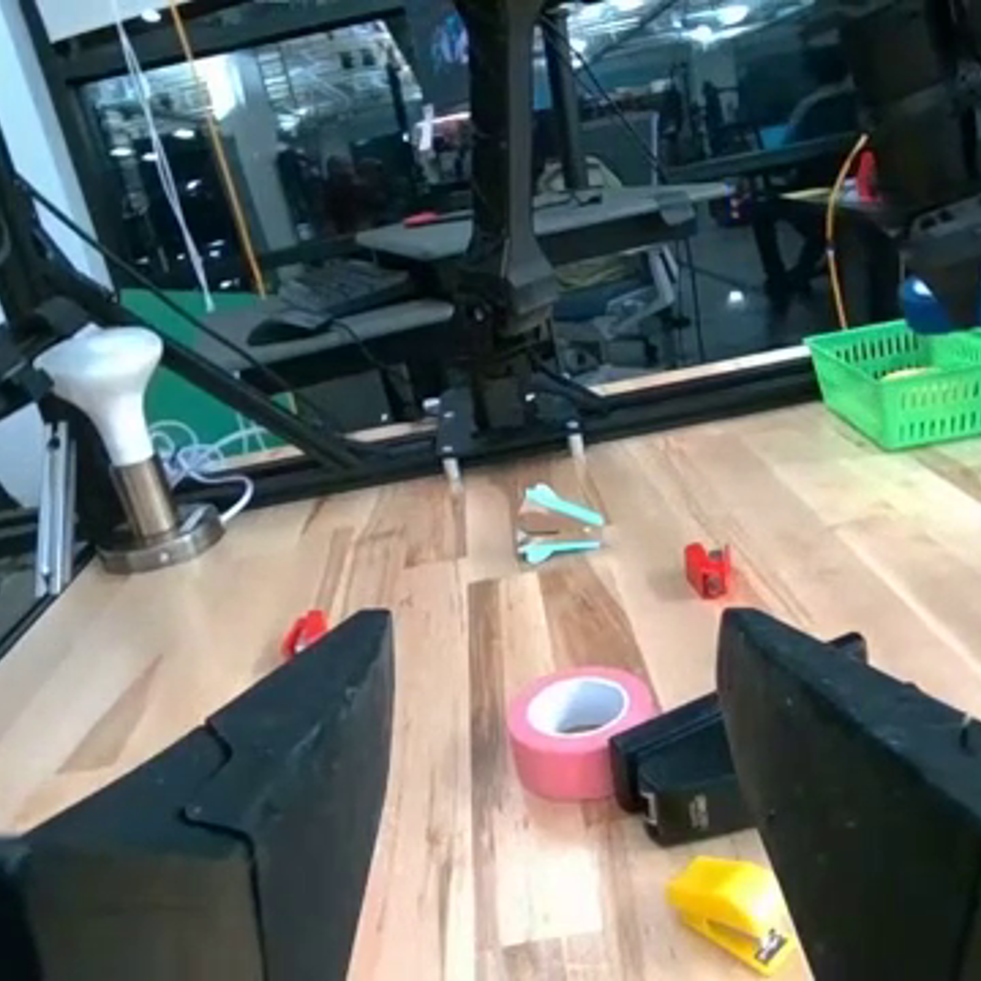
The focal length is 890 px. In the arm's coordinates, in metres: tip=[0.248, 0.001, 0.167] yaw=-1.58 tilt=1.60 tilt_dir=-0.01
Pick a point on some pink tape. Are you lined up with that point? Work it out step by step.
Pink tape: pixel (579, 734)
Going straight down, the gripper lands: below the image
Error right in the image ≈ -0.006 m
Error up in the image ≈ 0.204 m
Image right, in the arm's axes = (cos(yaw), sin(yaw)) = (cos(-1.58), sin(-1.58)) = (-0.009, -1.000)
Image up, in the arm's axes = (-sin(yaw), cos(yaw)) = (1.000, -0.009)
Move = error right × image right + error up × image up = -0.006 × (-0.009, -1.000) + 0.204 × (1.000, -0.009) = (0.204, 0.004) m
New position = tip + move = (0.248, 0.001) + (0.204, 0.004) = (0.452, 0.005) m
Length of the move = √(0.204² + 0.004²) = 0.204 m
Lined up (within 0.02 m)? 0.204 ≥ 0.02, so no
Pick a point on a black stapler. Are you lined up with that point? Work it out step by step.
Black stapler: pixel (685, 772)
Going straight down, the gripper lands: below the image
Error right in the image ≈ 0.029 m
Error up in the image ≈ 0.170 m
Image right, in the arm's axes = (cos(yaw), sin(yaw)) = (cos(-1.58), sin(-1.58)) = (-0.009, -1.000)
Image up, in the arm's axes = (-sin(yaw), cos(yaw)) = (1.000, -0.009)
Move = error right × image right + error up × image up = 0.029 × (-0.009, -1.000) + 0.170 × (1.000, -0.009) = (0.170, -0.031) m
New position = tip + move = (0.248, 0.001) + (0.170, -0.031) = (0.418, -0.030) m
Length of the move = √(0.170² + (-0.031)²) = 0.173 m
Lined up (within 0.02 m)? 0.173 ≥ 0.02, so no
